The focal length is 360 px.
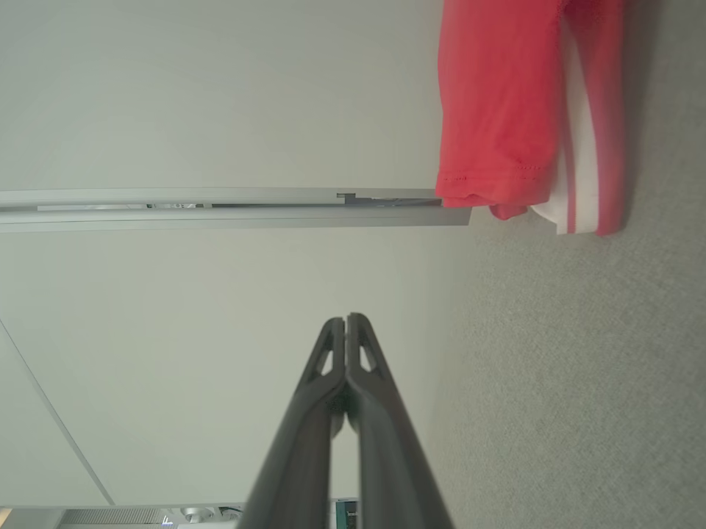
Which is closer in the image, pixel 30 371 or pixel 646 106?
pixel 646 106

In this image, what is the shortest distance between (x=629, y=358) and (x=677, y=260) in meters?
0.047

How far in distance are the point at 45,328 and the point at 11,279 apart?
11.8 cm

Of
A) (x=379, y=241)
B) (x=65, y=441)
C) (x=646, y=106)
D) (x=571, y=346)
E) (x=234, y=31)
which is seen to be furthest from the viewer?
(x=65, y=441)

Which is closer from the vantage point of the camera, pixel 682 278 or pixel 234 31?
pixel 682 278

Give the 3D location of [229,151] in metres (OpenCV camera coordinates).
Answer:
(-0.211, -0.191, 0.628)

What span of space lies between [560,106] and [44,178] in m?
0.794

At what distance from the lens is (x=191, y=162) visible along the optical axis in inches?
24.92

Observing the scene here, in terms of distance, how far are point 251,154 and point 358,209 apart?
20.7cm

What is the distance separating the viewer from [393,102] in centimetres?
60.2

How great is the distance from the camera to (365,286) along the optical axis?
0.726m

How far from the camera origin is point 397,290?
2.393 feet

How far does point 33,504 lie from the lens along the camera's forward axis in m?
0.933

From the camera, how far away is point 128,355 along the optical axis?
0.767 m

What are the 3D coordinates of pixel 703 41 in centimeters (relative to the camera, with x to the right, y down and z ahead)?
(13.4, -8.6, 14.1)

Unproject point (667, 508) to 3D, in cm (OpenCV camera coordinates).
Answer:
(12.7, 9.8, 13.6)

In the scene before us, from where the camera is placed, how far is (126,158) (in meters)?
0.625

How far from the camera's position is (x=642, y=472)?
149mm

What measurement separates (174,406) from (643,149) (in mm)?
944

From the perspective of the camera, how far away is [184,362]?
77.9 cm

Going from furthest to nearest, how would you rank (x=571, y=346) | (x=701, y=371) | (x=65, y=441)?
1. (x=65, y=441)
2. (x=571, y=346)
3. (x=701, y=371)

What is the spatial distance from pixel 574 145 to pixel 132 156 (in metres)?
0.669

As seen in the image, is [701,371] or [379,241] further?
[379,241]
